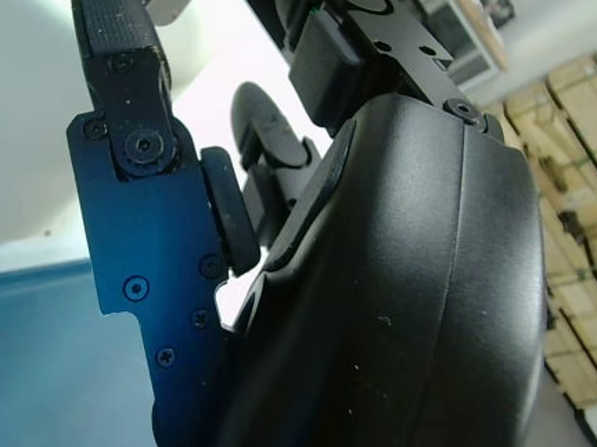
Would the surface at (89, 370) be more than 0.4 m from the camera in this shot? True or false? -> false
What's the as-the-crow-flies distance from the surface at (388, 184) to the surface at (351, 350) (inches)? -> 1.0 in
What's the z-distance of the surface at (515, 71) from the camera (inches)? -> 115.0 in
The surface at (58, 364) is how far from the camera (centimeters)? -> 20.9 cm
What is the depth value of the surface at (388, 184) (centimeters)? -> 6.4 cm
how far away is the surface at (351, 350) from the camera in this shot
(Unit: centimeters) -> 5.5 cm
